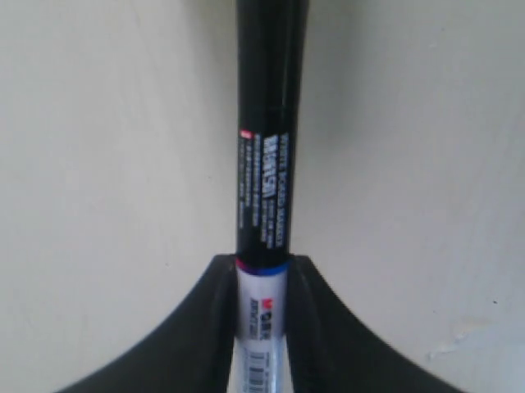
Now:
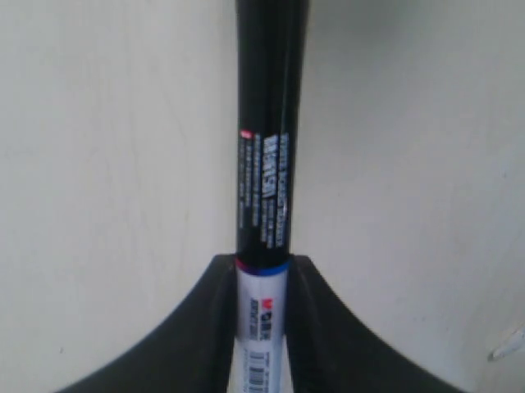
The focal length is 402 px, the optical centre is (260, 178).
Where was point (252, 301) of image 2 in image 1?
moved
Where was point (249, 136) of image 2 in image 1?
moved
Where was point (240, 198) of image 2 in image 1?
moved
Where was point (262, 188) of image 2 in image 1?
moved
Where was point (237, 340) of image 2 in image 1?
moved
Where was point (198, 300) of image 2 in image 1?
on the gripper
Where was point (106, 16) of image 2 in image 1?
out of view
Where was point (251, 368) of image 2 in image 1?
moved
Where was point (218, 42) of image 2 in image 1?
out of view
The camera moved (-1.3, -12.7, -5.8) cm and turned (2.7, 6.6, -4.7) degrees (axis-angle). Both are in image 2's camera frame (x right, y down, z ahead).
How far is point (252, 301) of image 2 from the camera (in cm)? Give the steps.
Same point in image 1: it moved, so can't triangulate
Depth ≈ 10.0 cm
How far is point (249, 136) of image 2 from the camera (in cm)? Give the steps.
Same point in image 1: it moved, so can't triangulate
Depth ≈ 8.6 cm
